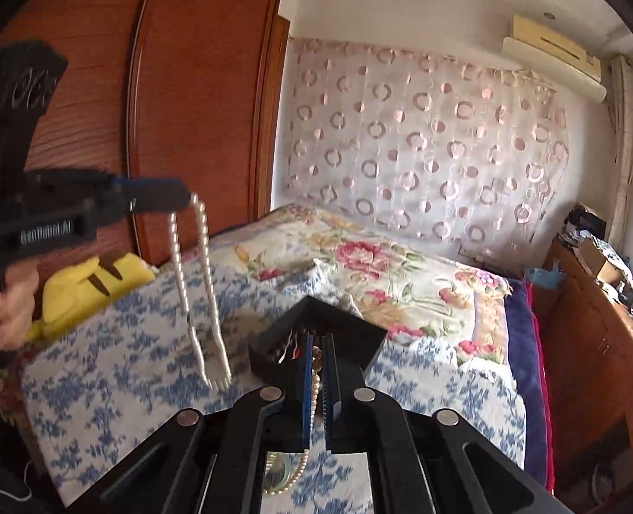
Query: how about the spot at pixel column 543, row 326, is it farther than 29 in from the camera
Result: yes
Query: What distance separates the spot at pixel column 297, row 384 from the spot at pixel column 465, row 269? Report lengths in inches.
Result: 54.3 in
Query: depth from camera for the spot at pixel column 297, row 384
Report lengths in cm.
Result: 8.2 cm
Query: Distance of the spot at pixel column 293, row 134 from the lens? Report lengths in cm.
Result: 217.3 cm
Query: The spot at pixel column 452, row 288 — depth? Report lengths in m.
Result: 1.081 m
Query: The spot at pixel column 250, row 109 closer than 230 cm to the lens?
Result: yes
